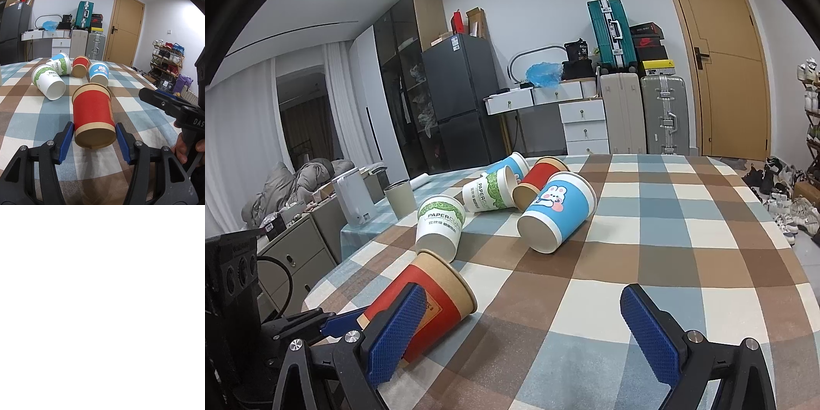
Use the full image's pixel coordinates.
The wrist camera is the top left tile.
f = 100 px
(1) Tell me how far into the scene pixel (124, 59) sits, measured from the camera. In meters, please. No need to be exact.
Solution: 2.76
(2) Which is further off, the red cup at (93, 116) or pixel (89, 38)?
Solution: pixel (89, 38)
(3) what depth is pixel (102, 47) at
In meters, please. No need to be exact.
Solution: 1.86
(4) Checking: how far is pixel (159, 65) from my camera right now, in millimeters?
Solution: 1921
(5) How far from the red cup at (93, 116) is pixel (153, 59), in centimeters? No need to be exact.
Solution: 261
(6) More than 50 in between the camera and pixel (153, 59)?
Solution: Yes
